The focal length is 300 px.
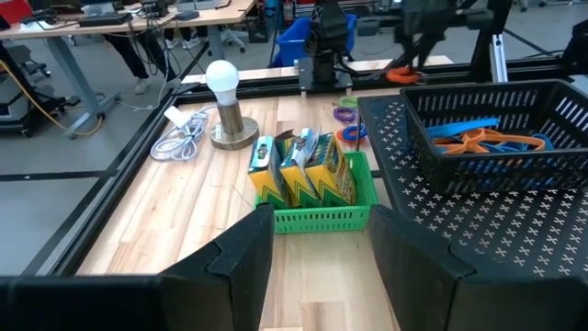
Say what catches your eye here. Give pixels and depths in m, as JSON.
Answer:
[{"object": "green bin", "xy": [317, 216], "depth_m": 0.378}]

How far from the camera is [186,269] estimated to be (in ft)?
0.203

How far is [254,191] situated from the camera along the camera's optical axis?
18.76 inches

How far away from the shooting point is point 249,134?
576 millimetres

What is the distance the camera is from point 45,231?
1.587 m

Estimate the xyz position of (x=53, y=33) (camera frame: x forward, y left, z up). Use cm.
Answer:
(177.5, 146.4, 81.3)

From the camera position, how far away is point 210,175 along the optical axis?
517mm

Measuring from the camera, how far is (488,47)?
0.640m

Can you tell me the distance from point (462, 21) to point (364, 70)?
350 mm

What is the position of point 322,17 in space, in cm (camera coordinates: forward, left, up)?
(60.7, -5.2, 31.0)

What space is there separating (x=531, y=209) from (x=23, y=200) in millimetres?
2425

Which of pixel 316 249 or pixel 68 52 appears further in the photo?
pixel 68 52

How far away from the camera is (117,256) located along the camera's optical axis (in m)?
0.401

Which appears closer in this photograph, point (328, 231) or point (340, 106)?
point (328, 231)

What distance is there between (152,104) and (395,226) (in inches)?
115.28

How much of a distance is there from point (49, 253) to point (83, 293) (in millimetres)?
1923

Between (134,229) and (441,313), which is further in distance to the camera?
(134,229)

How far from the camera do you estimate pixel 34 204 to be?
1.756 meters
